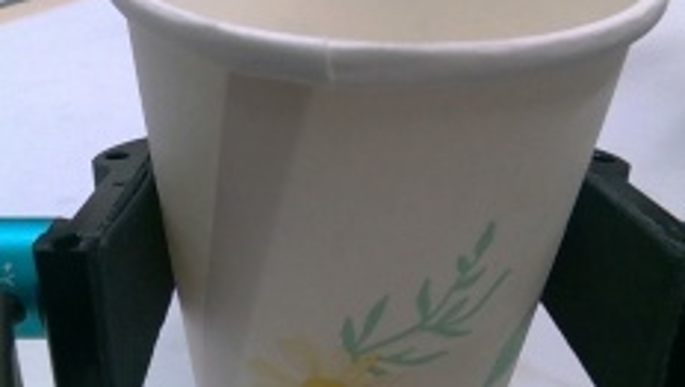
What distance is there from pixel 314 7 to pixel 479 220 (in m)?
0.05

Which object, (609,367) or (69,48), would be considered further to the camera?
(69,48)

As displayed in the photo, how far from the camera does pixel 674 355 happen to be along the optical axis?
77 millimetres

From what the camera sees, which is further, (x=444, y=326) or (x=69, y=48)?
(x=69, y=48)

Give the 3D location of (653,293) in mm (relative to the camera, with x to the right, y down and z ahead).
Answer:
(36, 12, 77)

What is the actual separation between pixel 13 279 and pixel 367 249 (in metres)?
0.04

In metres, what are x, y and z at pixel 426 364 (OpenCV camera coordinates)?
(0.010, 0.021, 0.079)

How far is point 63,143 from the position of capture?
30.2 centimetres

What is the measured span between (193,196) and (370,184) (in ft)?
0.07

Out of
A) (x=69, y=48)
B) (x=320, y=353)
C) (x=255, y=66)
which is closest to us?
(x=255, y=66)

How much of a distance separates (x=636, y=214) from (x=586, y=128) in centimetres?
1.7

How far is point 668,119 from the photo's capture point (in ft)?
1.22

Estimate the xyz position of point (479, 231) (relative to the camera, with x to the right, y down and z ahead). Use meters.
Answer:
(0.014, 0.004, 0.069)

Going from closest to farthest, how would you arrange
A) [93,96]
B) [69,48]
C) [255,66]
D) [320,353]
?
1. [255,66]
2. [320,353]
3. [93,96]
4. [69,48]

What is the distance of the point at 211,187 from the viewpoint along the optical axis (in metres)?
0.07

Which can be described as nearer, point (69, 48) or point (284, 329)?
point (284, 329)

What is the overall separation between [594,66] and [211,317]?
0.05m

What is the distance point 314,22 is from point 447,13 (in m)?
0.02

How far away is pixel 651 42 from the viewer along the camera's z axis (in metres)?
0.47

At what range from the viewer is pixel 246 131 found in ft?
0.20

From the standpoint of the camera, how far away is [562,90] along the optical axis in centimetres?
6.3

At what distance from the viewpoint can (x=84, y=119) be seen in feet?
1.05

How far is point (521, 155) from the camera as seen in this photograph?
65 millimetres
